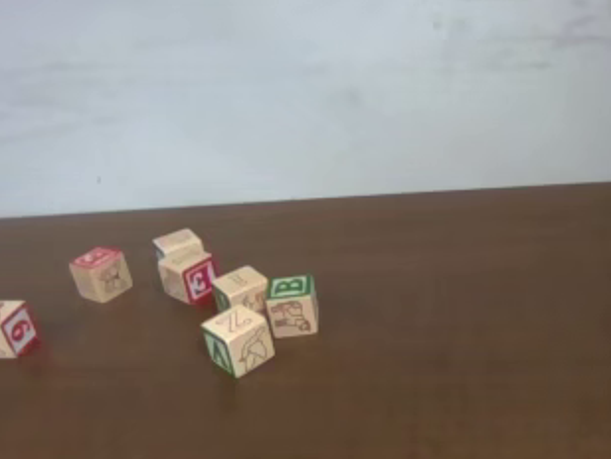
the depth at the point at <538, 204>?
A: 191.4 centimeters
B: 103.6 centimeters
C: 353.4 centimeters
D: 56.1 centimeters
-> D
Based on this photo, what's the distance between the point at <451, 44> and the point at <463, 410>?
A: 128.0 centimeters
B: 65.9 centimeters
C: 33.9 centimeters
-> C
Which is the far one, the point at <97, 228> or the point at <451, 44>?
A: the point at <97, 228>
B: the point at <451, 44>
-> A
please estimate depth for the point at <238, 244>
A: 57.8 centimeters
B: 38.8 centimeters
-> A
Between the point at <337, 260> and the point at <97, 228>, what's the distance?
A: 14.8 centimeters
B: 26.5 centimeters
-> B
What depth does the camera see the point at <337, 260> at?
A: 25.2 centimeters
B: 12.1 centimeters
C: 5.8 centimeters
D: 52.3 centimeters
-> D
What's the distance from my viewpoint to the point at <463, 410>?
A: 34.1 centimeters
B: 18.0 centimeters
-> A
